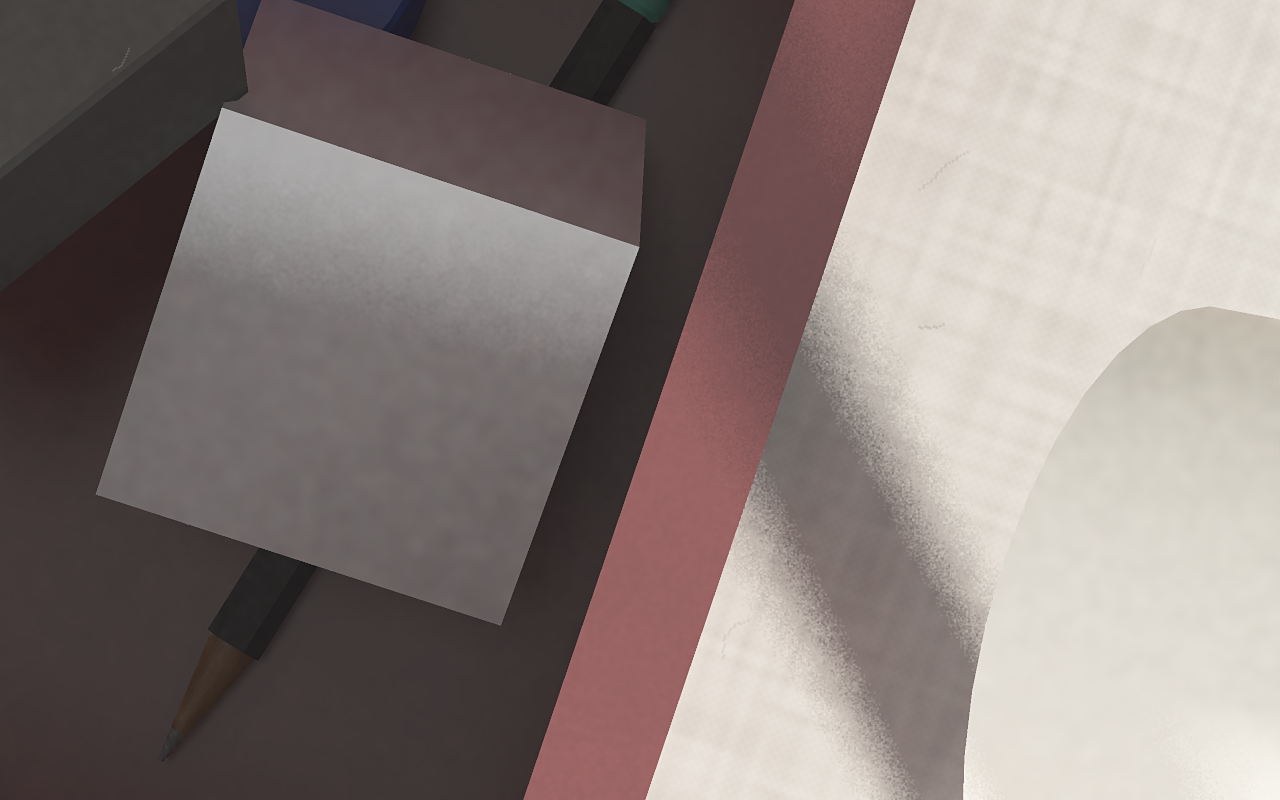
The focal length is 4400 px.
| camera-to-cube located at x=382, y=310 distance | 52.9 cm |
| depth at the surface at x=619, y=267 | 52.6 cm |
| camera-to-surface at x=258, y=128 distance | 52.1 cm |
